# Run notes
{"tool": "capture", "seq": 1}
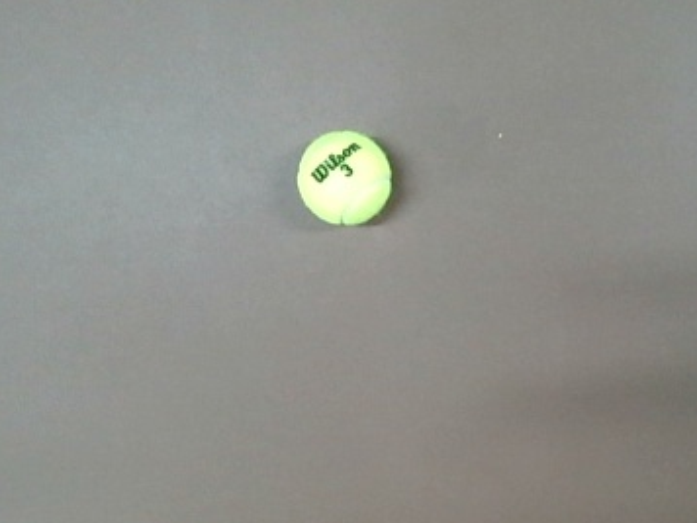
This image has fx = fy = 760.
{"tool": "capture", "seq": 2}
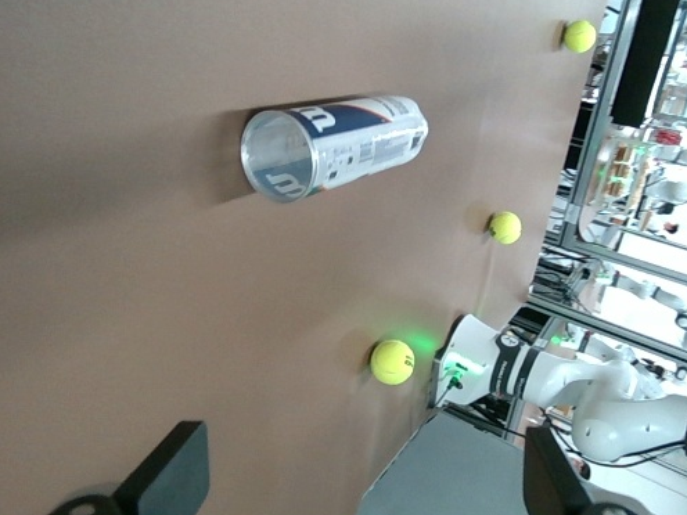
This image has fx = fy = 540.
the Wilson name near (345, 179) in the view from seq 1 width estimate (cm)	6.9
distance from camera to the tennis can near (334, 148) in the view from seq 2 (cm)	45.4
